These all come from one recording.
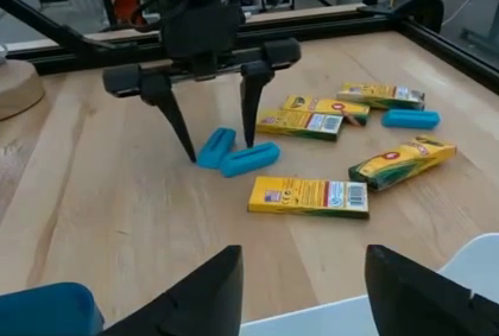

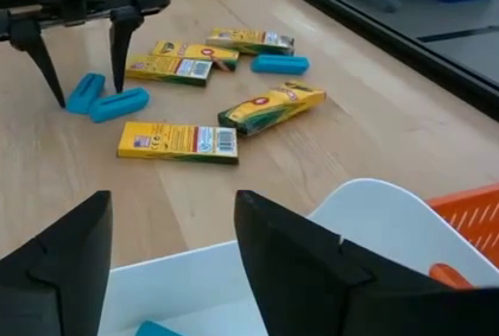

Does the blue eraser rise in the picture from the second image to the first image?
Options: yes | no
no
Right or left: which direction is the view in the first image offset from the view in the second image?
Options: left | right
left
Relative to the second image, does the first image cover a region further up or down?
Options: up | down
up
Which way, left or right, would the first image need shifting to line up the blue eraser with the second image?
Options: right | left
left
